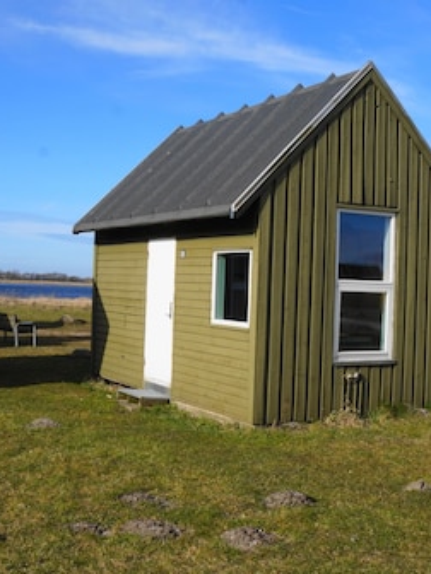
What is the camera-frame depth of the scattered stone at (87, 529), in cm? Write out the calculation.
Edges: (70, 525), (109, 532)
Physical size parallel to the image plane ≈ 33.0 cm
Size in the image = √((109 - 70)² + (532 - 525)²) = 40 px
Focal length ≈ 830 px
Depth = focal length · physical size / size in the image = 830 · 33.0 / 40 = 684.8 cm
